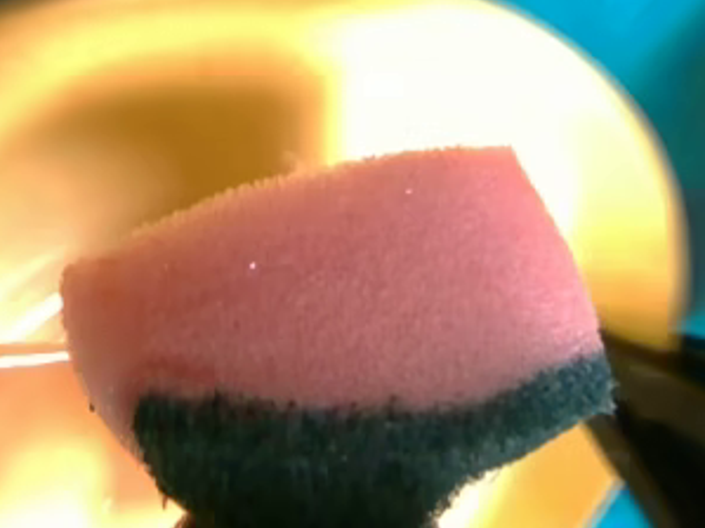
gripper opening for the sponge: 47 mm
